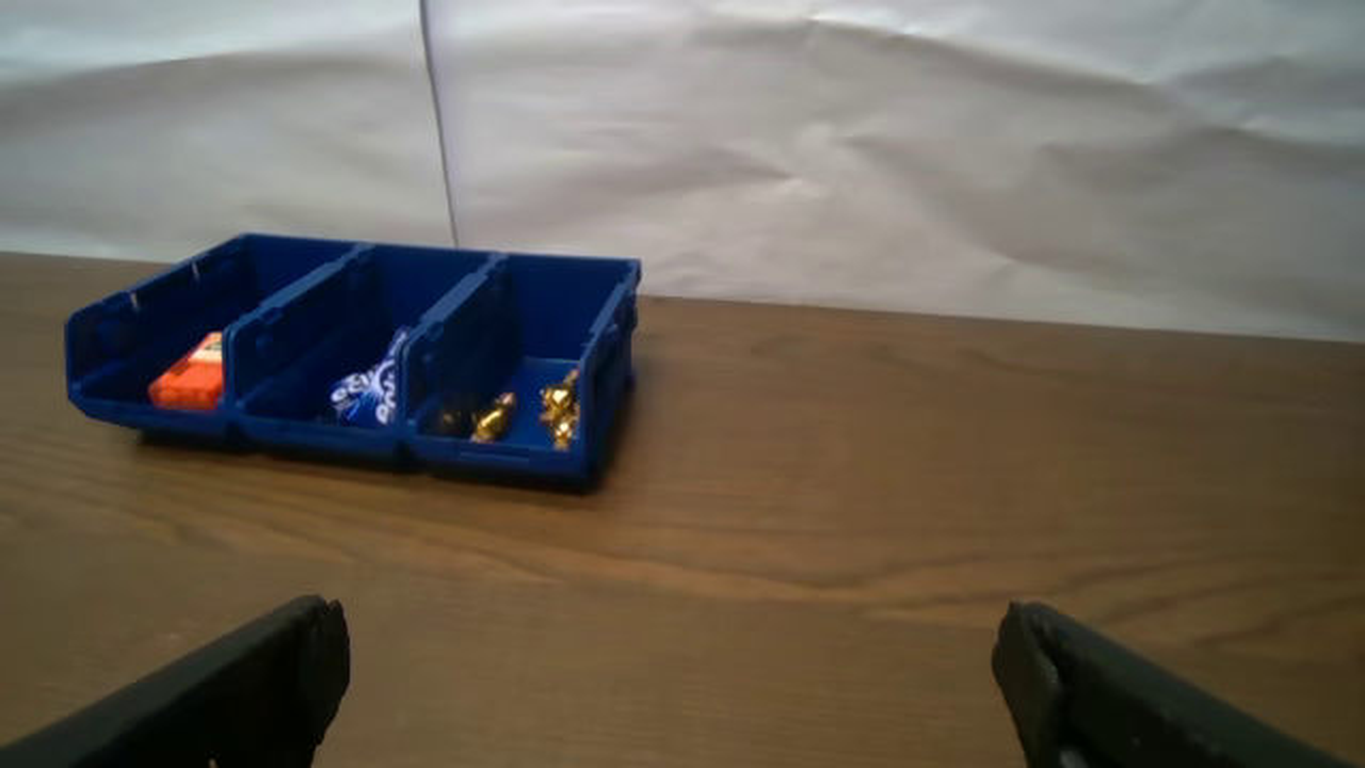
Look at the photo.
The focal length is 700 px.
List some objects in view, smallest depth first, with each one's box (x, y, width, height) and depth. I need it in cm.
1. orange candy package: [149, 333, 75, 77]; 39.4 cm
2. blue white wrapped candy: [331, 326, 81, 101]; 40.2 cm
3. gold wrapped candy: [550, 403, 30, 47]; 41.7 cm
4. gold wrapped candy: [471, 393, 45, 49]; 42.1 cm
5. gold wrapped candy: [540, 369, 38, 56]; 42.3 cm
6. blue plastic bin: [66, 235, 574, 245]; 44.4 cm

